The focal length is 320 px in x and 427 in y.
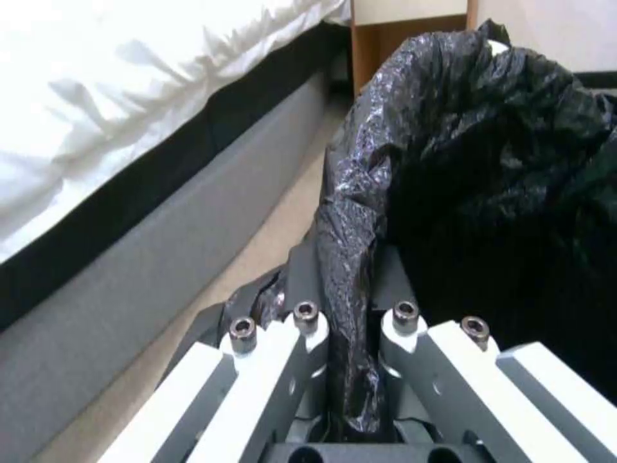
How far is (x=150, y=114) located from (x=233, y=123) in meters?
0.252

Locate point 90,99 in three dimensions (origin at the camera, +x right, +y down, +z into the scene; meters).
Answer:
(-0.298, -0.137, 0.423)

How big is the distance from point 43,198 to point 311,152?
851 mm

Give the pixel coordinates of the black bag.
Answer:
(349, 258)

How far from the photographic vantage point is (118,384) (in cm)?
57.1

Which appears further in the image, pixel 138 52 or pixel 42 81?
pixel 138 52

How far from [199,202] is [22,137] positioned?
332mm

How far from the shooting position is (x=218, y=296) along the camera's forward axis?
69.5 centimetres

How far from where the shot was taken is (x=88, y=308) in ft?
1.678

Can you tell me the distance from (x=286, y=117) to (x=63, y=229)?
0.640 metres

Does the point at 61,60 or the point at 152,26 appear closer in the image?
the point at 61,60

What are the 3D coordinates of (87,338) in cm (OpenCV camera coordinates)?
(-37.2, 13.0, 51.9)

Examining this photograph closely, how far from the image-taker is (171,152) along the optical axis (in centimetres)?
60.1

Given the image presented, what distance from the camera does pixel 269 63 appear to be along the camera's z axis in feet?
2.756

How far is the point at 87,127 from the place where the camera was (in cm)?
42.2

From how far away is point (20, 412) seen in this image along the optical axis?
463 mm

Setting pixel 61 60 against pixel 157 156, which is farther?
pixel 157 156

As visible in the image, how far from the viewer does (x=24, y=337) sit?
17.45 inches
